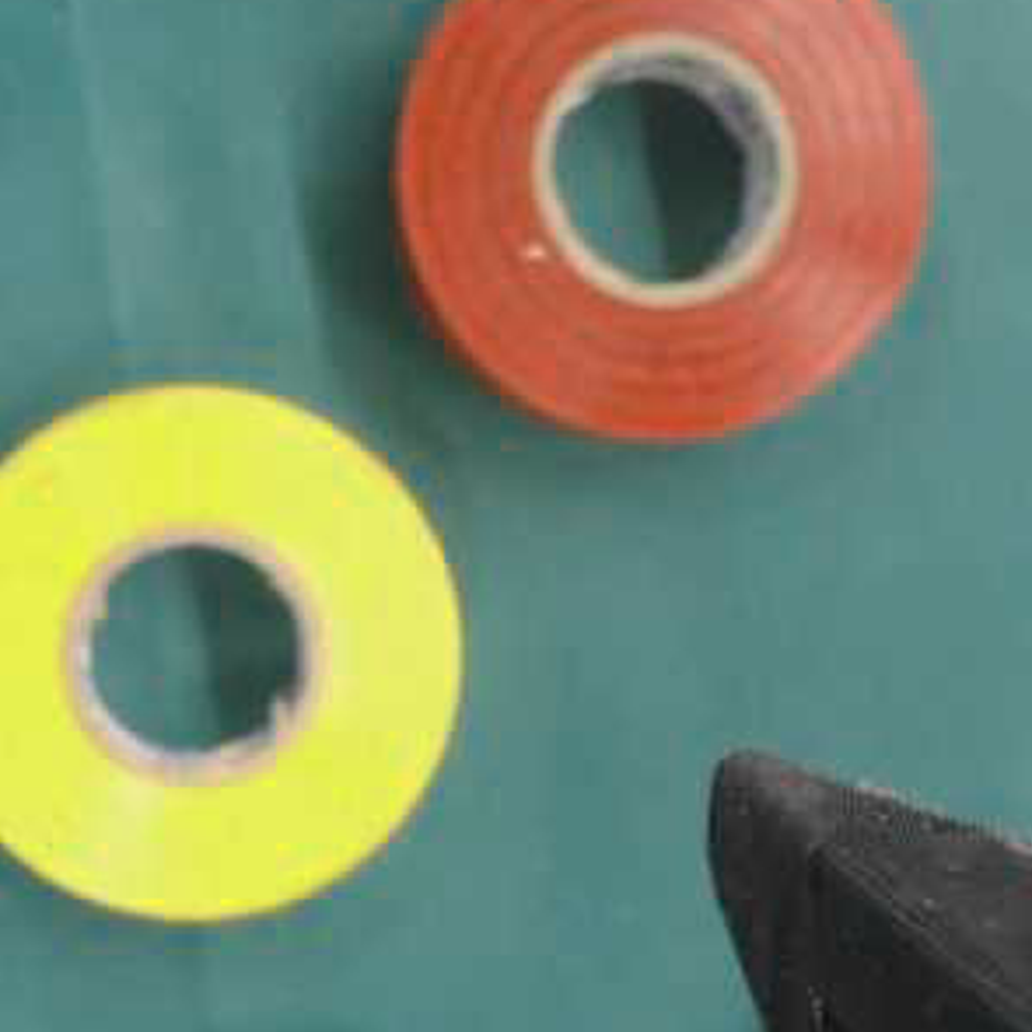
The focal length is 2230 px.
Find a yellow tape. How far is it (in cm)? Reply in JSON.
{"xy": [187, 837], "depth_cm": 31.7}
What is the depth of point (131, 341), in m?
0.329
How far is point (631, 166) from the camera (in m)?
0.330
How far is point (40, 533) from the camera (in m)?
0.313
